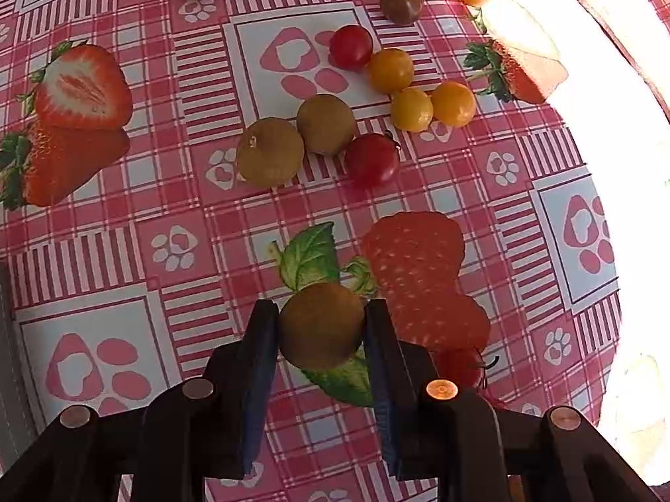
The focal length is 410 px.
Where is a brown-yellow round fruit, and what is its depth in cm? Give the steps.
Pixel: (322, 317)
Edge pixels: (280, 326), (362, 326)
Span in pixels = 362 - 280 = 82 px
True span ~ 2.2 cm
Depth = focal length * true span / span in pixels = 410 * 2.2 / 82 = 11.0 cm
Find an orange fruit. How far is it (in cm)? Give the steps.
Pixel: (388, 70)
Edge pixels: (380, 50), (400, 90)
Span in pixels = sqrt((400 - 380)**2 + (90 - 50)**2) = 45 px
True span ~ 2.0 cm
Depth = focal length * true span / span in pixels = 410 * 2.0 / 45 = 18.2 cm
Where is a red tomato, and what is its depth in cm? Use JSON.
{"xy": [351, 43], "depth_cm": 17.5}
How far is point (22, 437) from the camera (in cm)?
11.1
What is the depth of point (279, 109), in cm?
17.8
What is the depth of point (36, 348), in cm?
13.4
